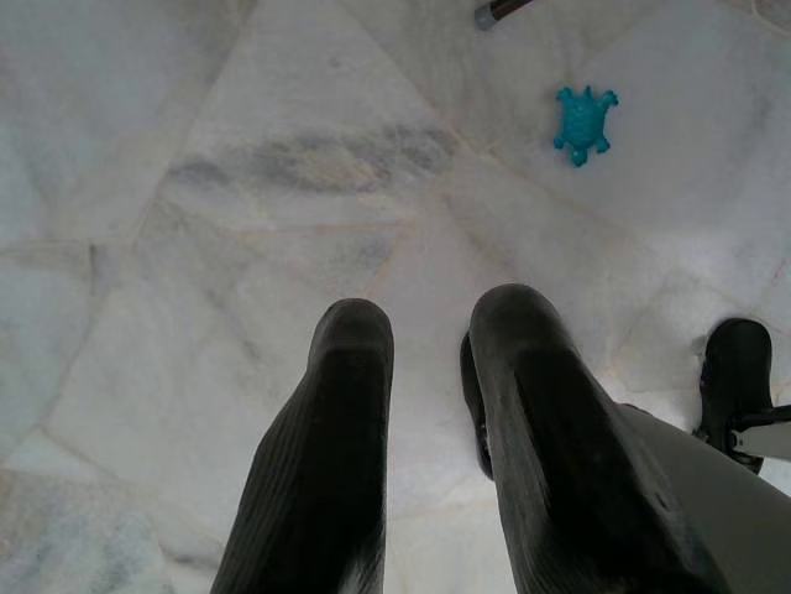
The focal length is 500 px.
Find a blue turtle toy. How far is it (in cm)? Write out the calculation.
Pixel: (583, 110)
Edge pixels: (575, 164), (590, 87)
Apparent span = √((590 − 575)² + (164 − 87)²) = 78 px
Real span ≈ 9.0 cm
Distance from the camera = focal length × real span / apparent span = 500 × 9.0 / 78 = 57.7 cm
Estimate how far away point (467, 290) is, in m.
0.632
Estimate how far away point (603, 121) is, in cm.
58.8
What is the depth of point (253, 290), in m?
0.658
